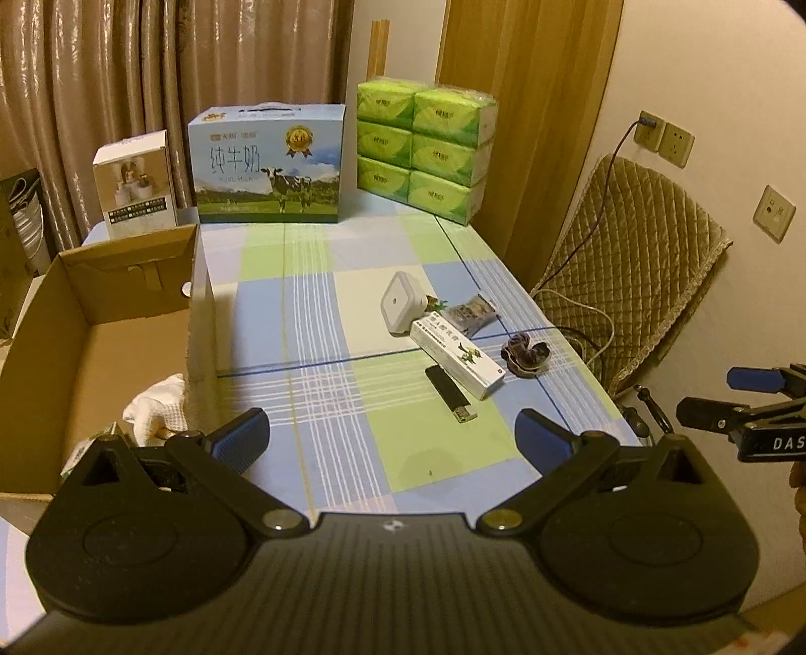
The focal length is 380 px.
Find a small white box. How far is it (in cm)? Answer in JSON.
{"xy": [434, 335], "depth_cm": 45.5}
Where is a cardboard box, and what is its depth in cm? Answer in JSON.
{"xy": [267, 162], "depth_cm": 57.7}
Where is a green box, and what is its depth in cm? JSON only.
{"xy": [387, 144], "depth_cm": 69.2}
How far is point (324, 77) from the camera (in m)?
1.24
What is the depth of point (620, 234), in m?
0.79
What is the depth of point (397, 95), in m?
0.61
